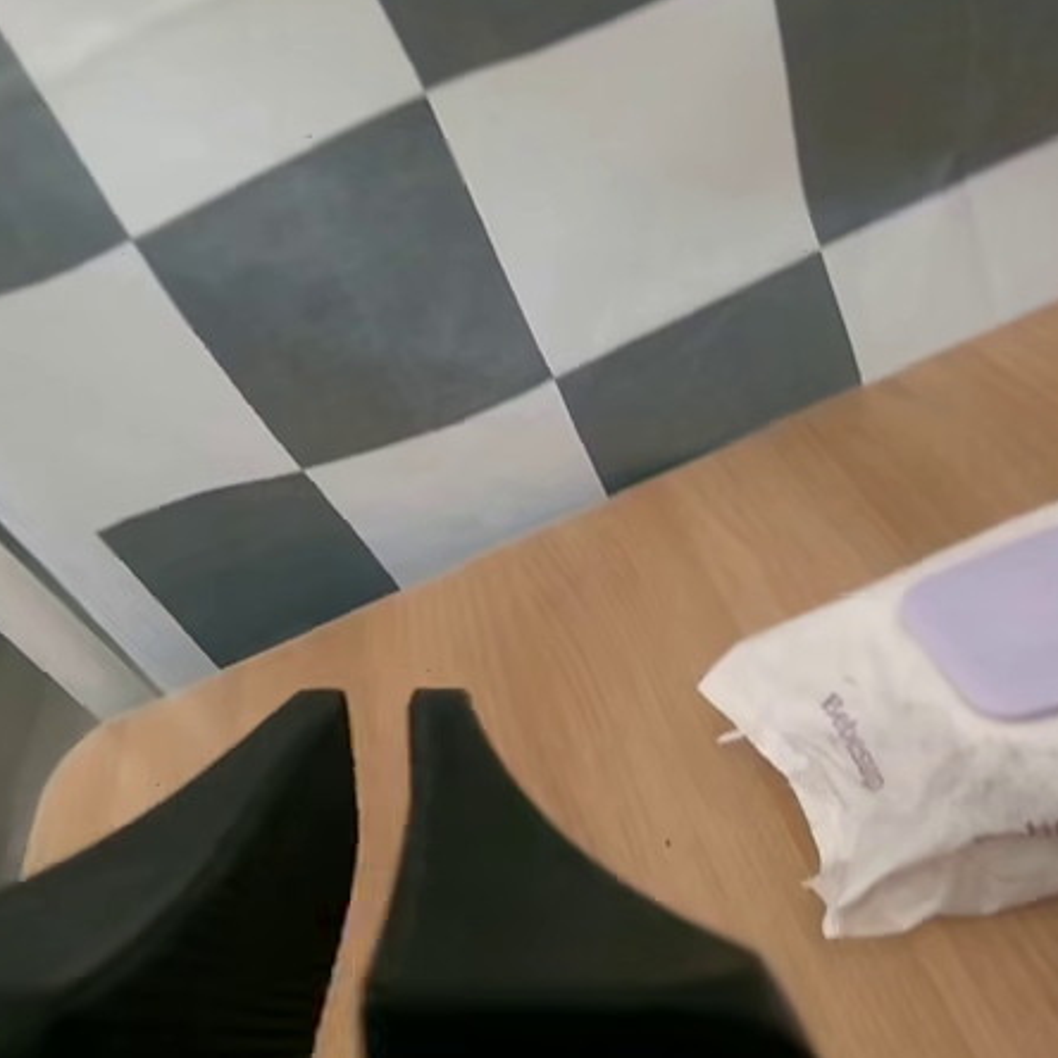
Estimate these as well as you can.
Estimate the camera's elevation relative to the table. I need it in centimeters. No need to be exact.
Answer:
35
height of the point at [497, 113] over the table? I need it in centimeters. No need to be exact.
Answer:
22
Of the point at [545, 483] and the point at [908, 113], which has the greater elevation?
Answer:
point at [908, 113]
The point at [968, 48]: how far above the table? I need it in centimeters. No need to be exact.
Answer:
15
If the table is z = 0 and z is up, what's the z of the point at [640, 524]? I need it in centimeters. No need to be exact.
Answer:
0
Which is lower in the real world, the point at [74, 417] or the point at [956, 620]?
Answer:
point at [956, 620]
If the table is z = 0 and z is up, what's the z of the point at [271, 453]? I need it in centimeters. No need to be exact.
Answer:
11
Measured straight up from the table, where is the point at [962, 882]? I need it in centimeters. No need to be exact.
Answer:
4
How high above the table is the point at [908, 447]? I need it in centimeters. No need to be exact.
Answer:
0
